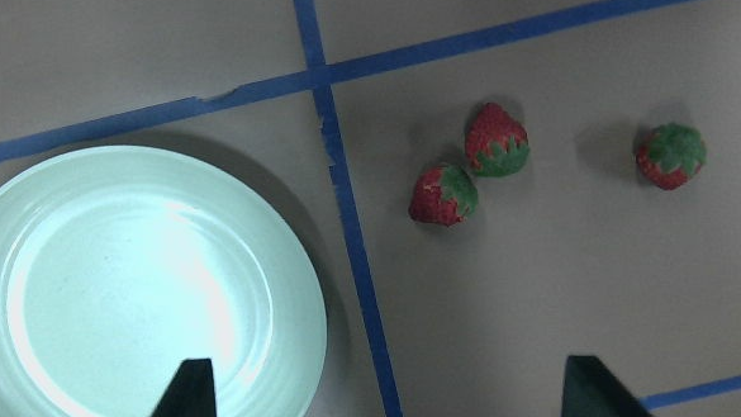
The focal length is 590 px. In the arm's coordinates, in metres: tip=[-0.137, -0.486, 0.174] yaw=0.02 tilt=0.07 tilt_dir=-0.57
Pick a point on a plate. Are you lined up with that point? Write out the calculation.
Plate: at (117, 263)
Going straight down, the gripper lands at: (355, 227)
Error right in the image ≈ -0.127 m
Error up in the image ≈ -0.013 m
Image right, in the arm's axes = (cos(yaw), sin(yaw)) = (cos(0.02), sin(0.02)) = (1.000, 0.020)
Image up, in the arm's axes = (-sin(yaw), cos(yaw)) = (-0.020, 1.000)
Move = error right × image right + error up × image up = -0.127 × (1.000, 0.020) + (-0.013) × (-0.020, 1.000) = (-0.127, -0.016) m
New position = tip + move = (-0.137, -0.486) + (-0.127, -0.016) = (-0.264, -0.502) m
Length of the move = √((-0.127)² + (-0.016)²) = 0.128 m
Lined up (within 0.02 m)? 0.128 ≥ 0.02, so no
